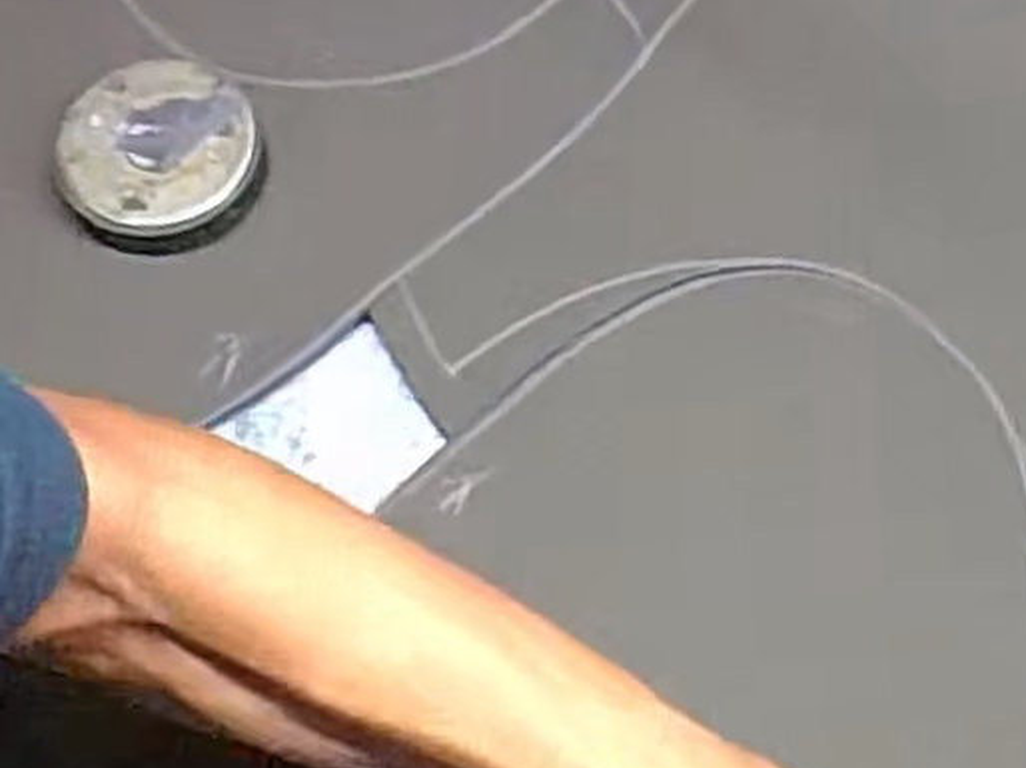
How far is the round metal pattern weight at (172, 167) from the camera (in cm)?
49.2
